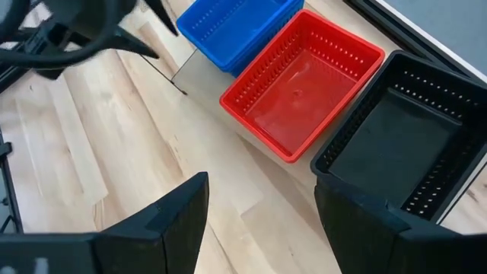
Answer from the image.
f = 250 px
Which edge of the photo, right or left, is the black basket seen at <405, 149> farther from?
Left
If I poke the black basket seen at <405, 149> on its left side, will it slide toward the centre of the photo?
No
